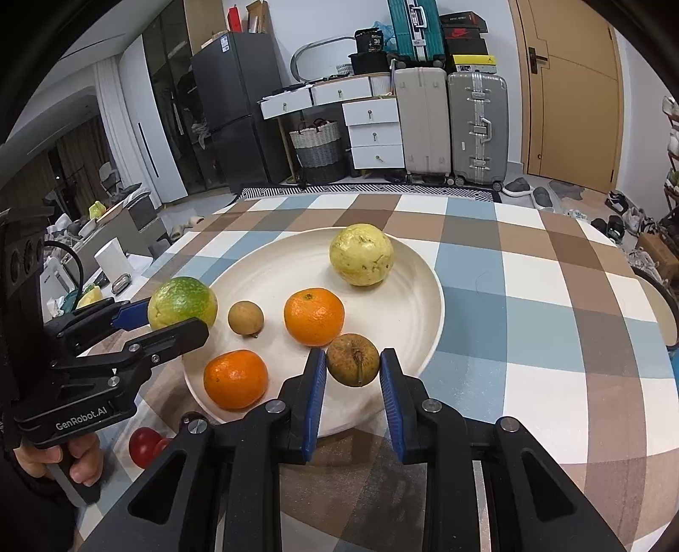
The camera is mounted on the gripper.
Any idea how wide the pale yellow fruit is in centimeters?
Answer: 4.7 cm
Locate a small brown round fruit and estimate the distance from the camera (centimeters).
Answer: (245, 318), 17.1 cm
